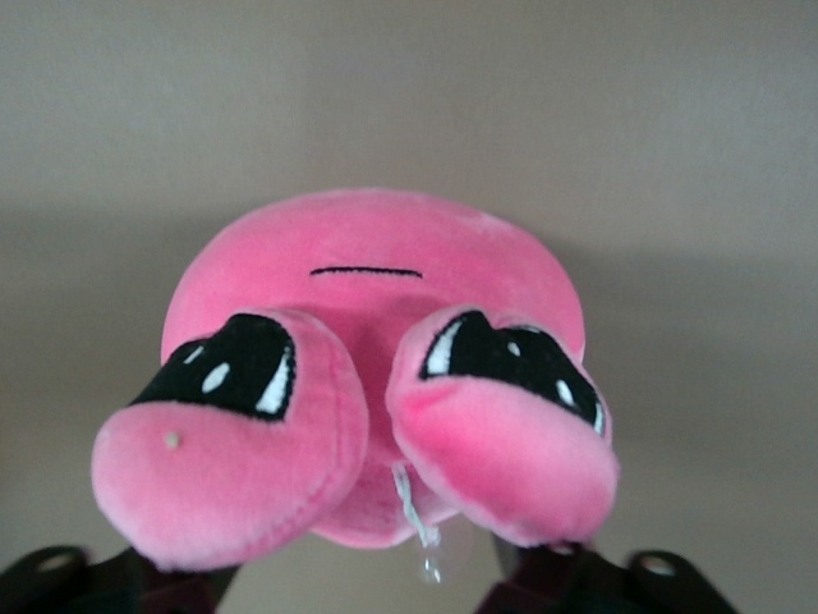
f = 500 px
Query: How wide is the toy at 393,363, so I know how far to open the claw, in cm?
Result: 11.9 centimetres
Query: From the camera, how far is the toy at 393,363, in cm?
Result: 15.2 centimetres
